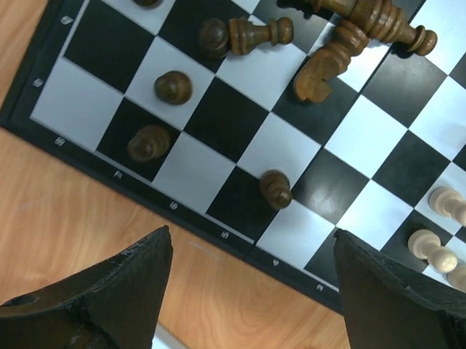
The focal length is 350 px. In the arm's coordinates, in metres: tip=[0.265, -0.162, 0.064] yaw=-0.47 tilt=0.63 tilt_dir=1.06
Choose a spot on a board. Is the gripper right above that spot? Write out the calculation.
Board: at (366, 148)
Going straight down, the gripper lands at: (251, 209)
Gap right in the image ≈ 0.060 m
Gap up in the image ≈ 0.033 m
Image right, in the arm's axes = (cos(yaw), sin(yaw)) = (cos(-0.47), sin(-0.47)) = (0.892, -0.453)
Image up, in the arm's axes = (-sin(yaw), cos(yaw)) = (0.453, 0.892)
Move = gap right × image right + gap up × image up = 0.060 × (0.892, -0.453) + 0.033 × (0.453, 0.892) = (0.068, 0.002) m
New position = tip + move = (0.265, -0.162) + (0.068, 0.002) = (0.333, -0.160) m
Length of the move = √(0.068² + 0.002²) = 0.068 m
Lined up (within 0.02 m)? 0.068 ≥ 0.02, so no
